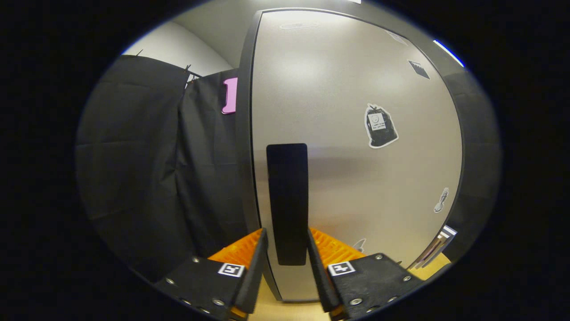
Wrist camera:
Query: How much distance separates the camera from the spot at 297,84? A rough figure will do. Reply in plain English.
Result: Estimated at 13 cm.
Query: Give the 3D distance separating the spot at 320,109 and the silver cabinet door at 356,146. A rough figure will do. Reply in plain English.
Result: Approximately 6 cm.
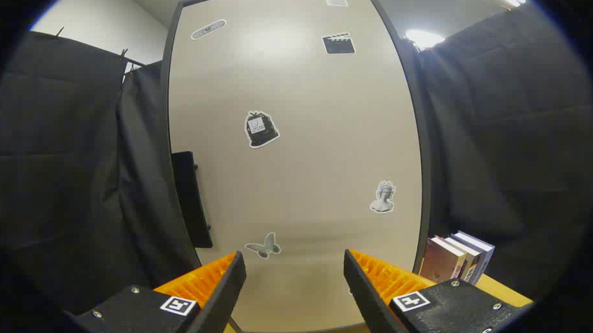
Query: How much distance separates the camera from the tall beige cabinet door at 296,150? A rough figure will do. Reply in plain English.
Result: Estimated at 27 cm.
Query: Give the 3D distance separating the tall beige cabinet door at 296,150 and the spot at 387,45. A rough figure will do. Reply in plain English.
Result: Approximately 24 cm.
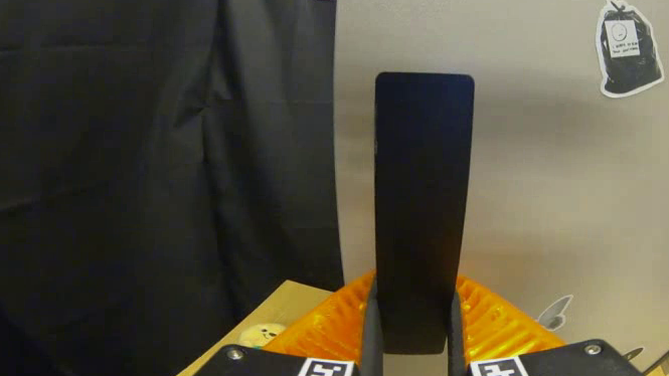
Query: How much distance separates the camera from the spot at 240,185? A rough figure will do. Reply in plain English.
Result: Estimated at 113 cm.
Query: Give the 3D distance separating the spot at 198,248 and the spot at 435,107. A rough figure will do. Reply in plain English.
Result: Approximately 118 cm.
